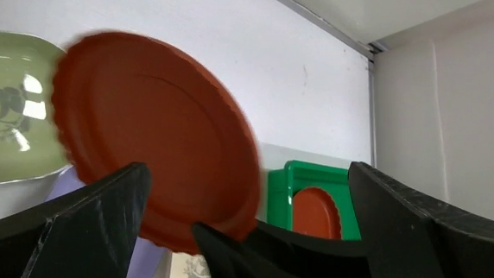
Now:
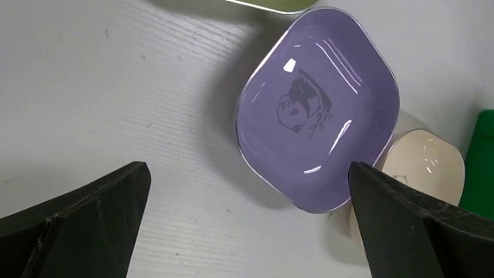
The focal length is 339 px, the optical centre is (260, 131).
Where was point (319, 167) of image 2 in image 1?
hidden
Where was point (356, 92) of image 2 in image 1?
hidden
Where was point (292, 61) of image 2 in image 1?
hidden
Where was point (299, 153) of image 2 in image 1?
hidden
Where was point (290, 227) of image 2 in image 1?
out of view
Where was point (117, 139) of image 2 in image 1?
out of view
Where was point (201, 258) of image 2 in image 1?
out of view
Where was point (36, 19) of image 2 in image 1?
out of view
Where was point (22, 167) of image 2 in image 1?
out of view
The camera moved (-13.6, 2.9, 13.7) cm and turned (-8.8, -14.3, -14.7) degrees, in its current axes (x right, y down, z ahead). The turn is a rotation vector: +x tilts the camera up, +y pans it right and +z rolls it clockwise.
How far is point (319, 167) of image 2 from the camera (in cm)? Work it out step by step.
In image 1: hidden, so can't triangulate
Estimated depth: about 30.6 cm
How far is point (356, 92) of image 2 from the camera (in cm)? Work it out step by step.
In image 1: hidden, so can't triangulate
Estimated depth: about 30.8 cm
